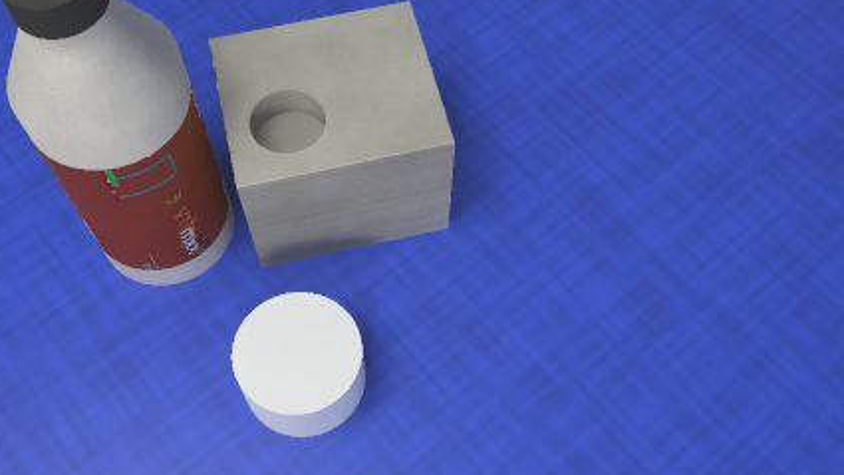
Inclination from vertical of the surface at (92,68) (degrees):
28°
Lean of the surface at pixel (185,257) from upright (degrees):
0°
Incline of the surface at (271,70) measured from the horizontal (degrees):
0°
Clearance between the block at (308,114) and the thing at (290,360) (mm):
28 millimeters
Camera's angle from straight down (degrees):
28°
